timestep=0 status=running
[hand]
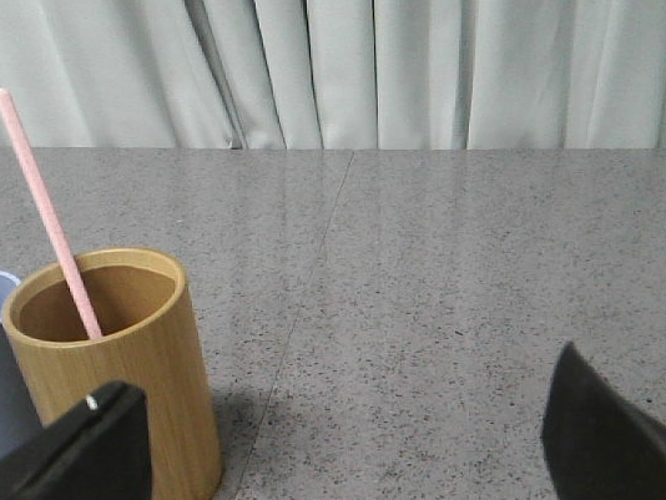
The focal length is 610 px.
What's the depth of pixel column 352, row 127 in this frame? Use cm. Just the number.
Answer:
75.8
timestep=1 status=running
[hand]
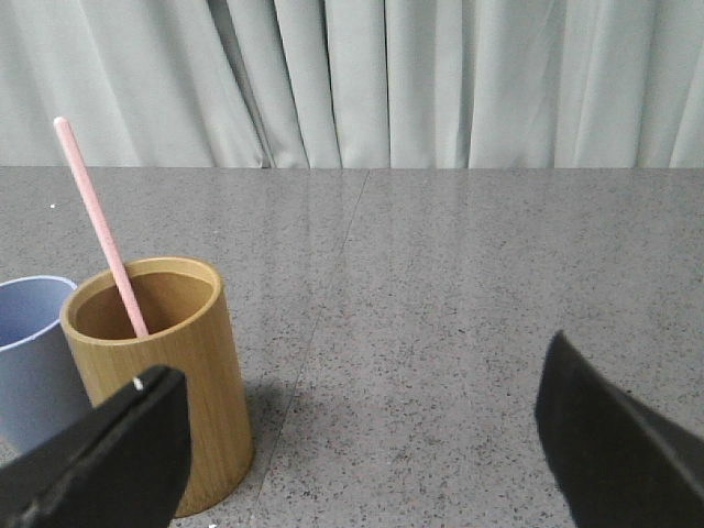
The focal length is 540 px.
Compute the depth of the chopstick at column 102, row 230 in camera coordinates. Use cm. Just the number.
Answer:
30.8
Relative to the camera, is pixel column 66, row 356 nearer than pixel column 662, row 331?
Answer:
Yes
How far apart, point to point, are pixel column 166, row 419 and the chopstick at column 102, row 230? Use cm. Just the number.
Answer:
23.2
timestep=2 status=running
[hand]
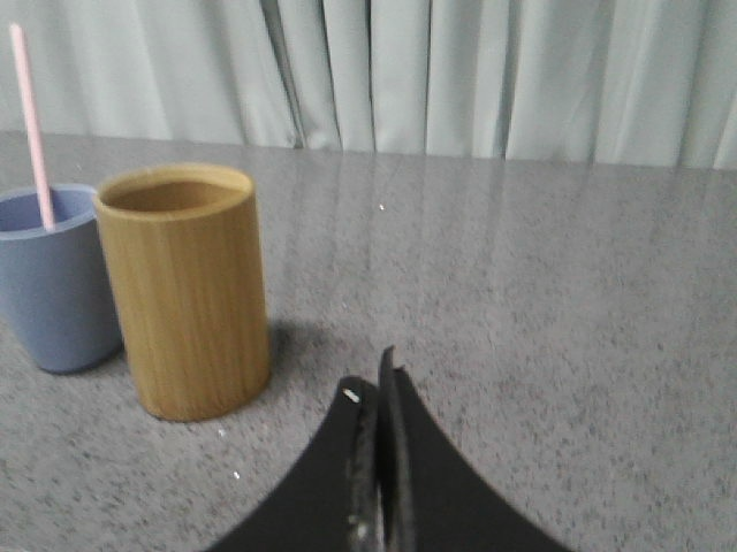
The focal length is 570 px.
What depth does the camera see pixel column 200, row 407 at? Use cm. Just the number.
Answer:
32.0
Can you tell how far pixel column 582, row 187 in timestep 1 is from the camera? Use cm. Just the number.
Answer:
67.2
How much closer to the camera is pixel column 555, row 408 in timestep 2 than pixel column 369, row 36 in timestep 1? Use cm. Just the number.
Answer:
35.0
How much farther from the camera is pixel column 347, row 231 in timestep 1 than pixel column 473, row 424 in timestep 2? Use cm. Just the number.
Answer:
28.9
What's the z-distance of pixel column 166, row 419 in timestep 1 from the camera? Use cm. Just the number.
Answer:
10.5
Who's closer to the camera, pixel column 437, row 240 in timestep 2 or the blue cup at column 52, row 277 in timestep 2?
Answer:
blue cup at column 52, row 277 in timestep 2
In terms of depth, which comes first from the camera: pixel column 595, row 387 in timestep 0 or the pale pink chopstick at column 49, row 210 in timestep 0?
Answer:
pixel column 595, row 387 in timestep 0
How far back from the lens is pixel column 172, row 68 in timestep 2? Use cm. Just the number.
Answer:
80.1
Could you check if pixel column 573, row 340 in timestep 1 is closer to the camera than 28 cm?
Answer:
No
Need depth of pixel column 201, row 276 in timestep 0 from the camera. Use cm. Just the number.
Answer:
53.5
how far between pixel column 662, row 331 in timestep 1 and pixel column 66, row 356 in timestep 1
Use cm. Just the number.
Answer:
42.9
